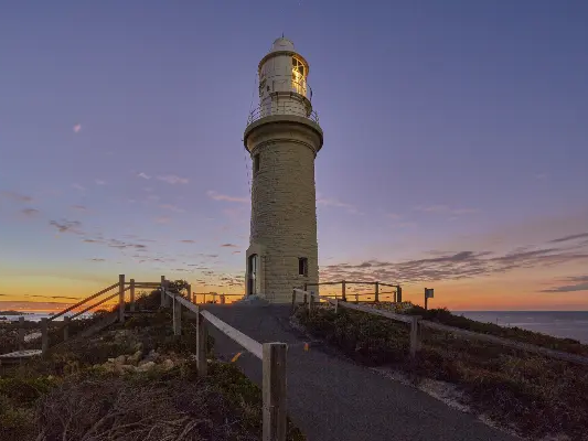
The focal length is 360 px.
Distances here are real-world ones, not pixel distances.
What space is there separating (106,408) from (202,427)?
113cm

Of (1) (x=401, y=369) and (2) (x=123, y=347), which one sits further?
(2) (x=123, y=347)

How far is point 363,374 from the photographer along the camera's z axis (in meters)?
7.80

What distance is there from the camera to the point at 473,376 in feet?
22.3

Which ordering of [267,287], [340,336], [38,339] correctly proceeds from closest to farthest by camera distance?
[340,336]
[38,339]
[267,287]

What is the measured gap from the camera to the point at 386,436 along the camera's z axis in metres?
4.96

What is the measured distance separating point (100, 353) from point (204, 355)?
5467 mm

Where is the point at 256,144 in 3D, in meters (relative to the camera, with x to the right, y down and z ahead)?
(-2.28, -4.56, 21.85)

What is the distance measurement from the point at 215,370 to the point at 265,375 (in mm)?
3212

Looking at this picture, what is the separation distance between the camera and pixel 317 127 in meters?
21.6

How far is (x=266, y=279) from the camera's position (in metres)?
19.6

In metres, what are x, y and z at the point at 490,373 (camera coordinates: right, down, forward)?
(3.62, 2.82, 6.89)

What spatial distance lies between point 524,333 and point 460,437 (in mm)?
14133

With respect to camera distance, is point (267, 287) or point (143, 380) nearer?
point (143, 380)

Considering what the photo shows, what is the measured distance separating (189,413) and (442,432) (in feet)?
11.6

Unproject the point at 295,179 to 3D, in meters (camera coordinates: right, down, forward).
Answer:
(0.04, -2.33, 20.41)

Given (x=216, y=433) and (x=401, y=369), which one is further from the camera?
(x=401, y=369)

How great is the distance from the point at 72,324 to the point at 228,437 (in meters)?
13.3

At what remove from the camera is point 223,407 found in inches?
173

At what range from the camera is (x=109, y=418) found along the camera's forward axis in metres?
3.74

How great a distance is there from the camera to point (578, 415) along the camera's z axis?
5.60 meters

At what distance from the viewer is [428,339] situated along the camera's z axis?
448 inches

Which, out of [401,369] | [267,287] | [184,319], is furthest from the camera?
[267,287]
